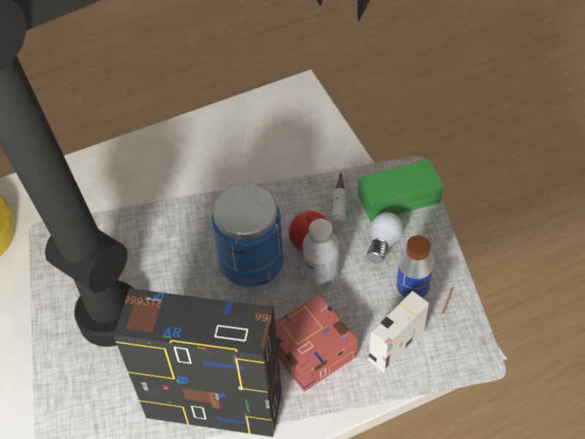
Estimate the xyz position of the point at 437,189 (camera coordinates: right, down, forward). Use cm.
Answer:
(20.7, -4.3, 127.3)

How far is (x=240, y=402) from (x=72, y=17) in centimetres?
174.7

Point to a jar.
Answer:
(248,235)

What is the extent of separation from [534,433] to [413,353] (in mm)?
691

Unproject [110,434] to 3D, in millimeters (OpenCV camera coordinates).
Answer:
(-225, 266, 1107)

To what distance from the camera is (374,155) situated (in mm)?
2159

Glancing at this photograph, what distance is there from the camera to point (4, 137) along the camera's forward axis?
33.55 inches

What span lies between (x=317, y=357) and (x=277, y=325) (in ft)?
0.23

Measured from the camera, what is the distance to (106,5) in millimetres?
2519

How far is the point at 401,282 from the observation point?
3.858ft

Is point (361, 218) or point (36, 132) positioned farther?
point (361, 218)

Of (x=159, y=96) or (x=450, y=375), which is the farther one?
(x=159, y=96)

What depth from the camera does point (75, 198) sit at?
3.165 ft

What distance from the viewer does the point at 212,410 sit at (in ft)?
3.48

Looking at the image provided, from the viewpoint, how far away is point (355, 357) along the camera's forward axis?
3.793 ft

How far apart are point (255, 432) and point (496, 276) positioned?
990mm

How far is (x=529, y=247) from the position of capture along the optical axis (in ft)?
6.51

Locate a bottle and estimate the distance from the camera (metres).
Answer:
[414, 268], 1.137 metres

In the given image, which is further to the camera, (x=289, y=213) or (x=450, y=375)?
(x=289, y=213)
